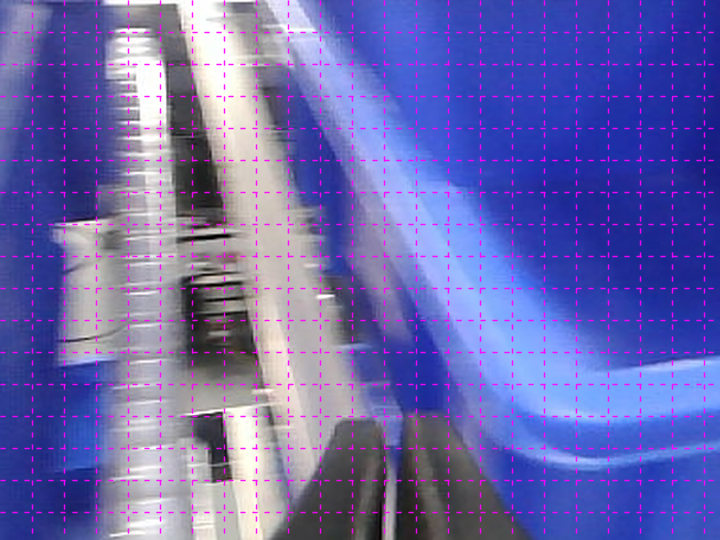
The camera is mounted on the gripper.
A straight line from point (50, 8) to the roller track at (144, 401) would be 24.1 centimeters long.
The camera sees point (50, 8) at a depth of 55.9 centimeters.
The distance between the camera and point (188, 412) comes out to 49.9 centimeters.
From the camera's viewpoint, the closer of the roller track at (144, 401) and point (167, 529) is point (167, 529).
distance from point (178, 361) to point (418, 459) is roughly 45.9 centimeters
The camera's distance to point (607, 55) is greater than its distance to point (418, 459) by 56.2 centimeters.
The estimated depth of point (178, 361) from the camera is 54.7 centimeters.
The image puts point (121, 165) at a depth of 64.5 centimeters.
